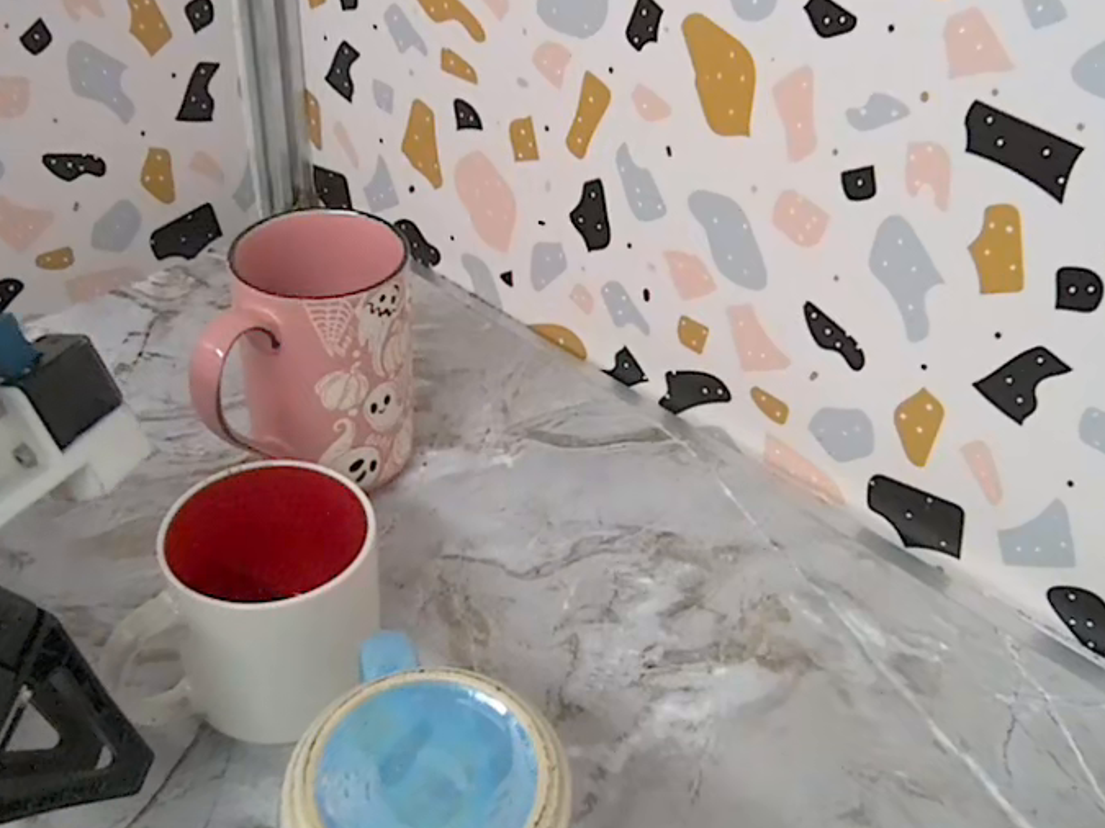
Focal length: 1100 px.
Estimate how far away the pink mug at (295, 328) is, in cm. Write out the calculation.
Real span: about 9.0 cm
Opposite edges: (232, 308), (411, 367)
Apparent span = sqrt((411 - 232)^2 + (367 - 308)^2) = 188 px
Depth = focal length * real span / apparent span = 1100 * 9.0 / 188 = 52.7 cm
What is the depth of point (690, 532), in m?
0.583
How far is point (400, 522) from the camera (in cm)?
57.4
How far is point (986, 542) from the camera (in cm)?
57.6
